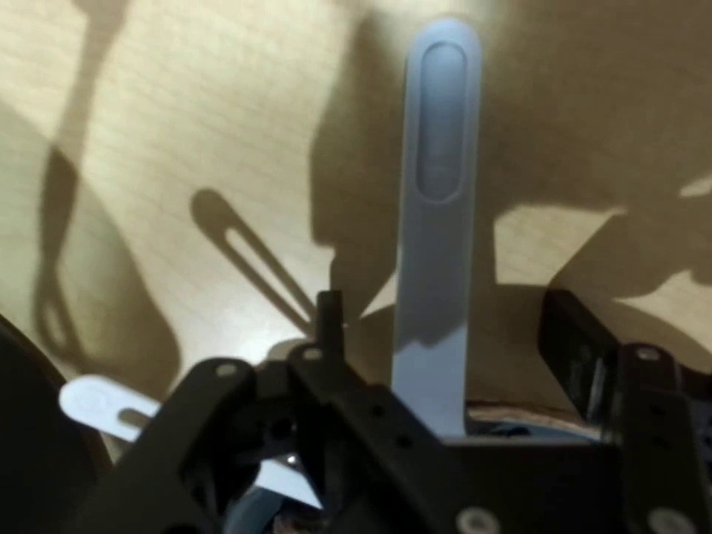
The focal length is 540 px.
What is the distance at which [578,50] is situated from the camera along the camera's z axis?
14.6 centimetres

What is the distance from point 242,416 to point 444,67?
93mm

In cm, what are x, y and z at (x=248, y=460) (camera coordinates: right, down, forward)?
(-2.3, 4.1, 11.6)

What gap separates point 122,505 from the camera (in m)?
0.079

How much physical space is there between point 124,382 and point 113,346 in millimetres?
14

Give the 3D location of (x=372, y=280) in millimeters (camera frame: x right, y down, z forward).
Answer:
(5, 4, 173)

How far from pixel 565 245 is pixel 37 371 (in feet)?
0.579

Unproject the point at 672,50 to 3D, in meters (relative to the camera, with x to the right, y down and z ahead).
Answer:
(0.083, -0.057, 0.144)

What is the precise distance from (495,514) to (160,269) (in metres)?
0.139

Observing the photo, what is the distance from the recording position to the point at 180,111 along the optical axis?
0.161 meters

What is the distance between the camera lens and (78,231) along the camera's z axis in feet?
0.579

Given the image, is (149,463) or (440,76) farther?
(440,76)

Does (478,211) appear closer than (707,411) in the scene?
No

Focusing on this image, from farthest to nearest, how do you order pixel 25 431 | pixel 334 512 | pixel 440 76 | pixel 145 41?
pixel 25 431 → pixel 145 41 → pixel 440 76 → pixel 334 512

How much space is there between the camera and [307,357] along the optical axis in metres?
0.121

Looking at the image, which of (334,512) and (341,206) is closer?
(334,512)

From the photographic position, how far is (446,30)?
130mm

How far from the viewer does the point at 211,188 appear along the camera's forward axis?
16.8 cm

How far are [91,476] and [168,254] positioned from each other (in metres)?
0.089

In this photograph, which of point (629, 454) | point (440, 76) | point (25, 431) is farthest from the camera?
point (25, 431)

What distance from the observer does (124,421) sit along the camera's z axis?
12.9cm

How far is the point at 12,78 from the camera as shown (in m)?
0.162
